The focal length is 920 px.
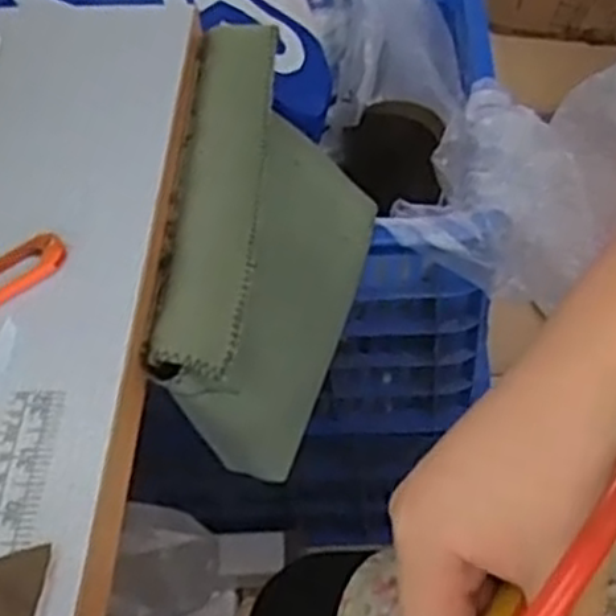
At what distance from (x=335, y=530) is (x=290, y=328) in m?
0.610

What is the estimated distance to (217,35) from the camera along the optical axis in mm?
594

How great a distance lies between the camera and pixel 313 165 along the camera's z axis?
63.5 cm

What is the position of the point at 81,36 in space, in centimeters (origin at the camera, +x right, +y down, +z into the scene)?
(-14.4, -17.4, 59.7)

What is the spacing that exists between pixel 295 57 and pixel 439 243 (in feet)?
0.697

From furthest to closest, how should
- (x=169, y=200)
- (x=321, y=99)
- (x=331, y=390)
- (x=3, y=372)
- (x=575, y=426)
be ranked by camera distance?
(x=331, y=390) > (x=321, y=99) > (x=169, y=200) > (x=3, y=372) > (x=575, y=426)

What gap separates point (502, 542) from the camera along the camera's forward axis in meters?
0.283

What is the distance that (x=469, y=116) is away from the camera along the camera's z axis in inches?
28.98

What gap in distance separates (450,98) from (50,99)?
386mm

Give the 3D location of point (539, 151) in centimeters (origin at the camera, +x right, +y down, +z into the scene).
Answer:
(17.8, -12.0, 68.7)

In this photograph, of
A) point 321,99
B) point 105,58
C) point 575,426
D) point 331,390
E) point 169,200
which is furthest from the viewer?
point 331,390

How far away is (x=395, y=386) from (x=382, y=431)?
8.4 centimetres

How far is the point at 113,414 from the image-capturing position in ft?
1.440

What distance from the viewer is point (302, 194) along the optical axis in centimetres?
62.3

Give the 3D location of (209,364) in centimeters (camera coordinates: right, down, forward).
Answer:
(-4.7, 2.7, 46.3)

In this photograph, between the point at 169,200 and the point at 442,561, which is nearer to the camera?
the point at 442,561

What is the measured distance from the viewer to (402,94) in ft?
2.819

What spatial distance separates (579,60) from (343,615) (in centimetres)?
146.9

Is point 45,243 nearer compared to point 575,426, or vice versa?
point 575,426

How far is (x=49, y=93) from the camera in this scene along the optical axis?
0.575 meters

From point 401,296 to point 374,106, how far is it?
225 mm

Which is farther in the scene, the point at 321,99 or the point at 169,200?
the point at 321,99

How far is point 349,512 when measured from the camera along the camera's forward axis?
3.616ft
